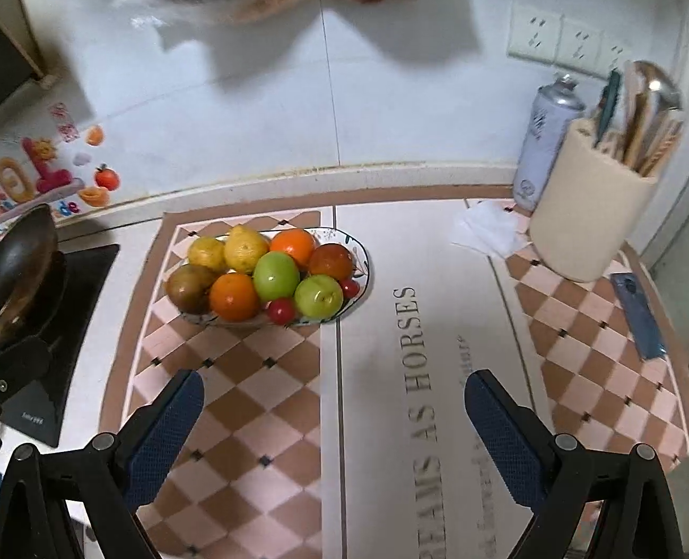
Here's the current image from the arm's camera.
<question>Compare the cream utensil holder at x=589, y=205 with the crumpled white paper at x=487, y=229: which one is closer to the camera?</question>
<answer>The cream utensil holder</answer>
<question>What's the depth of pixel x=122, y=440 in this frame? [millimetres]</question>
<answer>Approx. 66 mm</answer>
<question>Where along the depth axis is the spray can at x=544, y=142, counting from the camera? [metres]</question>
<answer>Approx. 0.397 m</answer>
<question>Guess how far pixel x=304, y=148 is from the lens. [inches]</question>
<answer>Approx. 19.4 in</answer>
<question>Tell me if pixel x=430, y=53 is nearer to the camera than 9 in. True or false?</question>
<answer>False</answer>
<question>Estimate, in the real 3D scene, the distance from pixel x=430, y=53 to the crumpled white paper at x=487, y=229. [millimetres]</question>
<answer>Approx. 272 mm</answer>
